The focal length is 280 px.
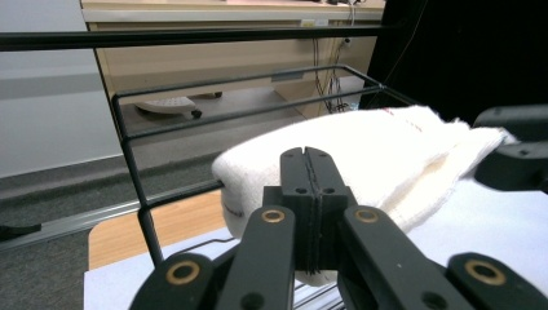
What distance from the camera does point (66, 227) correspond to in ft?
3.565

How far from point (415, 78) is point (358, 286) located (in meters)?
1.678

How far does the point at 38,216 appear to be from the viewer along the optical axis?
1128mm

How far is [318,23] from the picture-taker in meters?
1.488

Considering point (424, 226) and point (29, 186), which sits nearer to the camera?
point (424, 226)

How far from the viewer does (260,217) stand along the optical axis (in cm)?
6.9

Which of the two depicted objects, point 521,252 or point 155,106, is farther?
point 155,106

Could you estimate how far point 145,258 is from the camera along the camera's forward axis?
0.368m

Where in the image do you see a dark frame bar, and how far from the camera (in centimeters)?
(194, 35), 91.6 centimeters

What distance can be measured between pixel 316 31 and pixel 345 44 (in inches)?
22.34

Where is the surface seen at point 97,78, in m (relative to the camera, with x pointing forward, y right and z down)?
(1.122, -0.712, -0.311)

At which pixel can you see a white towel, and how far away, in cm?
(362, 149), 12.7 cm

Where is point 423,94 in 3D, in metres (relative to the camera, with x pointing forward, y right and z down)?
(1.570, 0.837, -0.340)

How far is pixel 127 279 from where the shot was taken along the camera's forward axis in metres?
0.346

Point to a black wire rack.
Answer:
(129,149)

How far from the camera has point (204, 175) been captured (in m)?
1.419

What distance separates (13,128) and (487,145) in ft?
4.798

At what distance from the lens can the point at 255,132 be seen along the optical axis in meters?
1.785

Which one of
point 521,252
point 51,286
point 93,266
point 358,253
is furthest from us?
point 51,286

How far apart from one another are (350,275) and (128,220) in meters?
0.449
